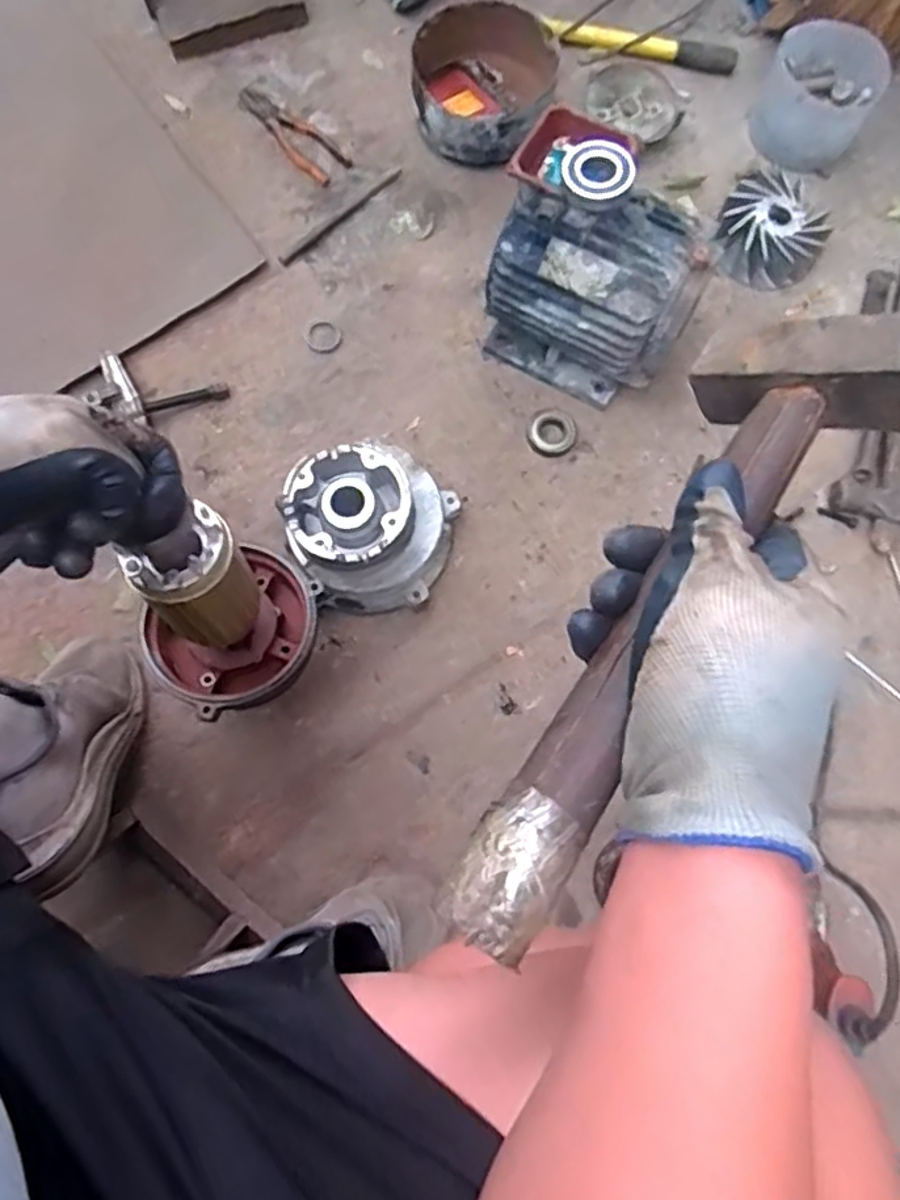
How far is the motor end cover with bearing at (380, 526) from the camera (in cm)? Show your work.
Edge pixels: (277, 506), (462, 506)
Real size parallel to the image plane ≈ 21.1 cm
Apparent size = 462 - 277 = 185 px
Focal length ≈ 740 px
Distance from the camera = focal length · real size / apparent size = 740 · 21.1 / 185 = 84.4 cm
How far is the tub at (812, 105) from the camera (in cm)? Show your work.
Edge pixels: (852, 24), (786, 170)
Real size parallel to the image plane ≈ 21.9 cm
Apparent size = √((852 - 786)² + (170 - 24)²) = 160 px
Distance from the camera = focal length · real size / apparent size = 740 · 21.9 / 160 = 101.3 cm
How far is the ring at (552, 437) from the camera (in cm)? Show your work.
Edge pixels: (525, 433), (578, 433)
Real size parallel to the image plane ≈ 6.6 cm
Apparent size = 578 - 525 = 53 px
Distance from the camera = focal length · real size / apparent size = 740 · 6.6 / 53 = 92.2 cm
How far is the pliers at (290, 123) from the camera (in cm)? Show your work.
Edge pixels: (243, 88), (346, 169)
Real size parallel to the image plane ≈ 18.3 cm
Apparent size = √((346 - 243)² + (169 - 88)²) = 131 px
Distance from the camera = focal length · real size / apparent size = 740 · 18.3 / 131 = 103.4 cm
